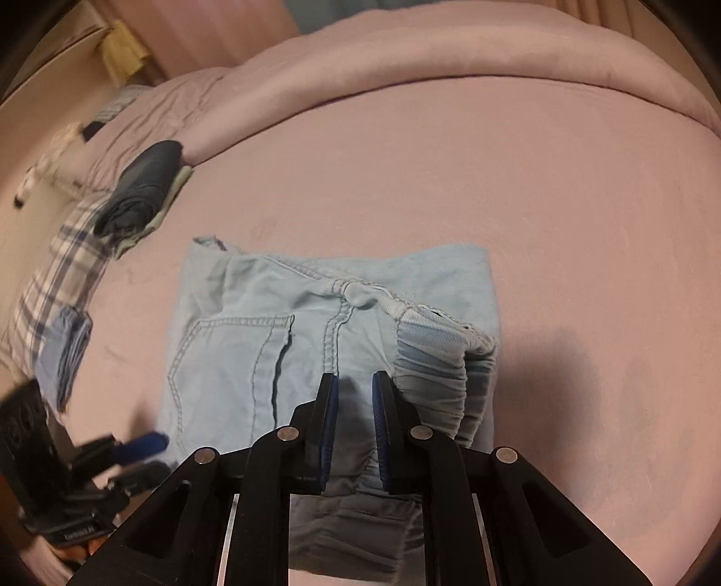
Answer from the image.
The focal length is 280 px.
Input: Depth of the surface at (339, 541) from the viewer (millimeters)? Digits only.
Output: 93
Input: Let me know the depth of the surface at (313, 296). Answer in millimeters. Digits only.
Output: 158
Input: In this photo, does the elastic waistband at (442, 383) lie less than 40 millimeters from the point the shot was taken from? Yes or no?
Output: no
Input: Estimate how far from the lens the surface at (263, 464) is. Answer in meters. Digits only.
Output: 0.062
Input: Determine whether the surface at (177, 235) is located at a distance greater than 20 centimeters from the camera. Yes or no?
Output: yes
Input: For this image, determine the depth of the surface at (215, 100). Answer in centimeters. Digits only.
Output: 58.1
